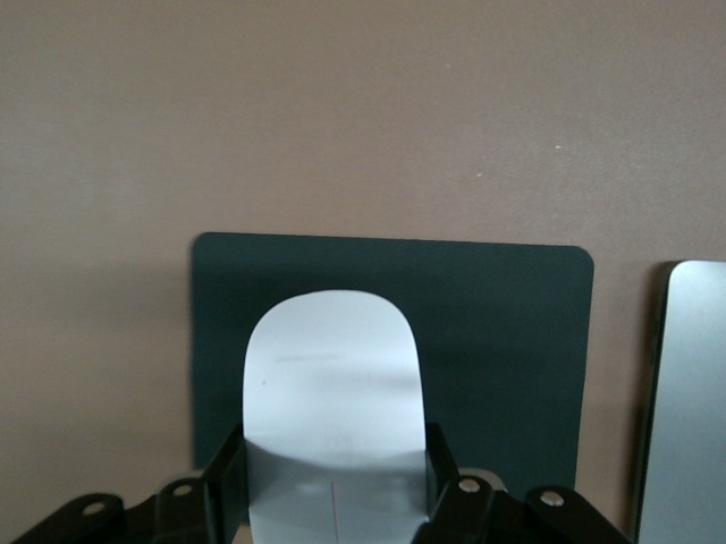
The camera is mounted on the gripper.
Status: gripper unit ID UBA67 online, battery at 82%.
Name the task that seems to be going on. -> Grasping a computer mouse.
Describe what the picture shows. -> A white computer mouse sits between two black gripper fingers over a dark rectangular pad on a brownish surface, with part of a silvery object at the right edge.
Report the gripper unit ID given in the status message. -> The gripper unit ID is UBA67.
Which is further into the scene, pixel (252, 185) or pixel (381, 321)? Answer in a sentence. -> Pixel (252, 185) is the farther one.
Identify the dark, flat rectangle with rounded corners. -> It looks like a mouse pad.
I'd like the distance from the camera to the white mouse seen at (330, 374). Tell me briefly. -> Somewhere near 15.0cm.
